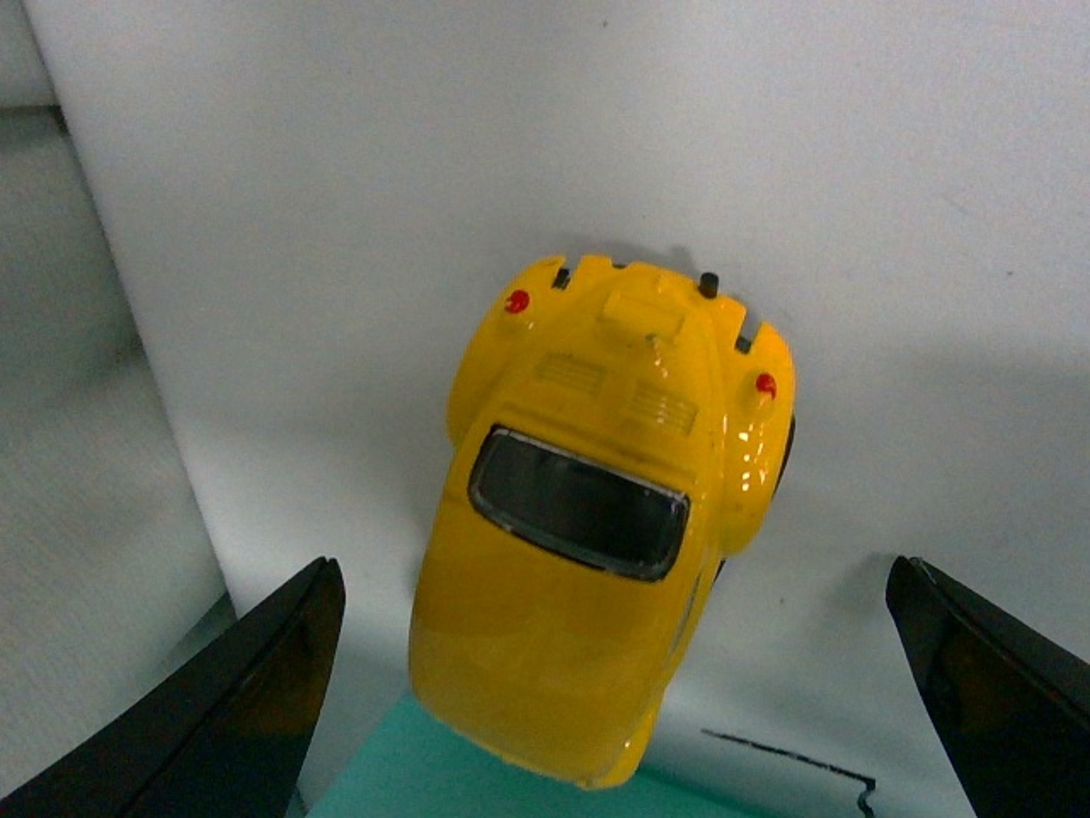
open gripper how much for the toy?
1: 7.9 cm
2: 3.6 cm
2
